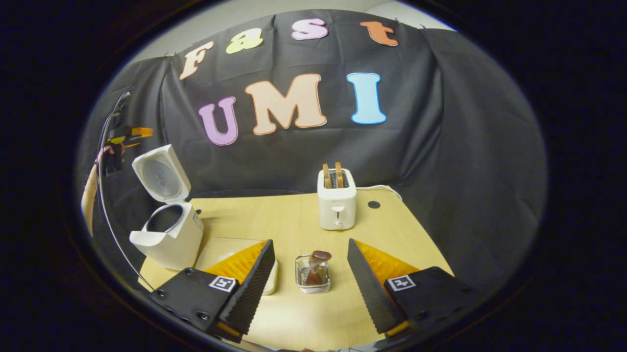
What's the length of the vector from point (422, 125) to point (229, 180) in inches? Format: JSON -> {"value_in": 45.0}
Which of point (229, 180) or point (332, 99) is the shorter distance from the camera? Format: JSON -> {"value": "point (332, 99)"}
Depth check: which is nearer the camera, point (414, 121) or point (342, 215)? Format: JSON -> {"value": "point (342, 215)"}
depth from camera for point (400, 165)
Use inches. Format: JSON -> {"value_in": 29.1}
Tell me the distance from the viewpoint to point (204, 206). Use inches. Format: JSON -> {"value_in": 27.0}
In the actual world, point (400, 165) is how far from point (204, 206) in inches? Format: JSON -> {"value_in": 42.2}
